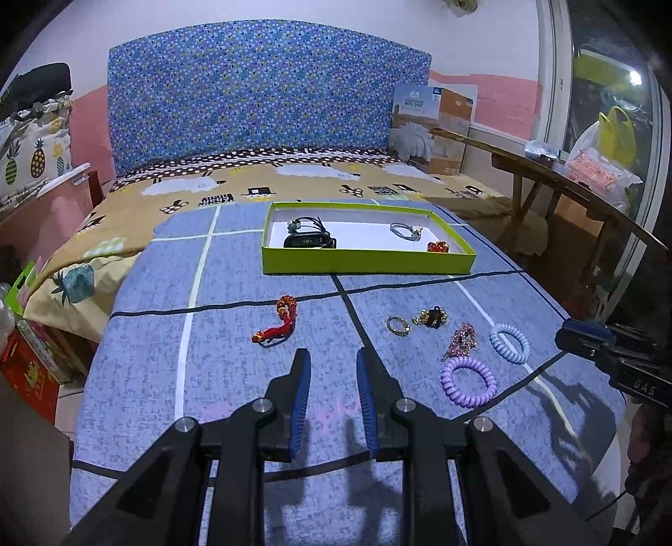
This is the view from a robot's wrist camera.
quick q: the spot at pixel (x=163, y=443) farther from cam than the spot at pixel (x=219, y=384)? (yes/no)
no
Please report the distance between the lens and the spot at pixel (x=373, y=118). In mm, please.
1344 millimeters
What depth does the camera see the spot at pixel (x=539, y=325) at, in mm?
252 millimeters
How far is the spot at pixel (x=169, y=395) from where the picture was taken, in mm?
154 millimeters
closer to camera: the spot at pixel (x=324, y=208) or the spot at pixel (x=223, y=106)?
the spot at pixel (x=324, y=208)
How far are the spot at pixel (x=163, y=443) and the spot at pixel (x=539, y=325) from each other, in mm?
373 millimeters
